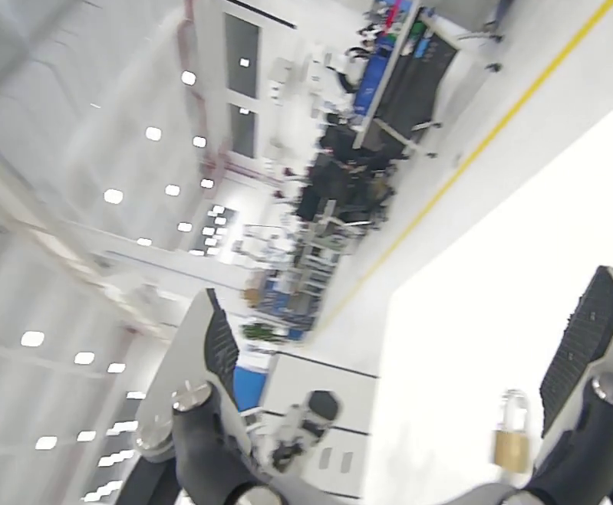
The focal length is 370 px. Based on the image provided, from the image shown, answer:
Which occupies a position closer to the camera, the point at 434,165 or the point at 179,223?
the point at 434,165

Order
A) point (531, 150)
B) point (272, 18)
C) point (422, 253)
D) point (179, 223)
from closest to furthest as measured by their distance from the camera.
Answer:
1. point (531, 150)
2. point (422, 253)
3. point (272, 18)
4. point (179, 223)

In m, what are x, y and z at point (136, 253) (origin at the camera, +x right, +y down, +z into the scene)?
(-2.412, 0.000, 5.753)

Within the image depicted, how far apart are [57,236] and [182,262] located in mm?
1744

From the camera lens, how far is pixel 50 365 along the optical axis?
17.796 feet

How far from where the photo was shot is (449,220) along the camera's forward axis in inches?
104.70

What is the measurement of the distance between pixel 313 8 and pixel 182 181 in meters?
3.61

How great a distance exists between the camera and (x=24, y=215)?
13.594 ft

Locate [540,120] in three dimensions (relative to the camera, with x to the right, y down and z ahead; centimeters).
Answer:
(126.0, -72.7, 179.3)

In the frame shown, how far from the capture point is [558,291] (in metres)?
0.32

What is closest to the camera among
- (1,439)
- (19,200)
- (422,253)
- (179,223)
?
(422,253)

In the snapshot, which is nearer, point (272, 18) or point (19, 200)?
point (19, 200)

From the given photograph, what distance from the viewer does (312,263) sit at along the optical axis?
6.28 meters

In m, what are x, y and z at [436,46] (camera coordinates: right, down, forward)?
(1.018, -1.626, 2.749)

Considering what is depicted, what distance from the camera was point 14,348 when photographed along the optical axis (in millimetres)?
4766

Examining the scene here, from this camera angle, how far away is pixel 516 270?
400 mm

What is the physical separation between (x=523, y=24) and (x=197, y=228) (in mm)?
5878

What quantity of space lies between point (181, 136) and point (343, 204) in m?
3.22

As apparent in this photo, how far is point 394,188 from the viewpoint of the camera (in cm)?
500.1

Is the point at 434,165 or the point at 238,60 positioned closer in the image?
the point at 434,165

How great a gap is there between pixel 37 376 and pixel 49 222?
227.1cm

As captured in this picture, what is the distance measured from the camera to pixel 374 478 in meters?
0.64

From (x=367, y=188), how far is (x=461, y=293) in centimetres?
475.1
